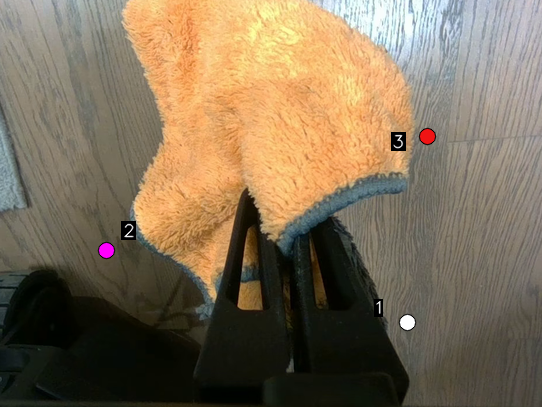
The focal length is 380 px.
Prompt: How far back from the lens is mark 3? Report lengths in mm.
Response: 457 millimeters from the camera.

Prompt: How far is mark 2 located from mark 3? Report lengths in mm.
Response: My estimate is 443 millimeters.

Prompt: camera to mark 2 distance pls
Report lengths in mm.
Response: Roughly 504 millimeters from the viewpoint.

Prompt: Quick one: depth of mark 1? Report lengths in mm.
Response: Around 576 millimeters.

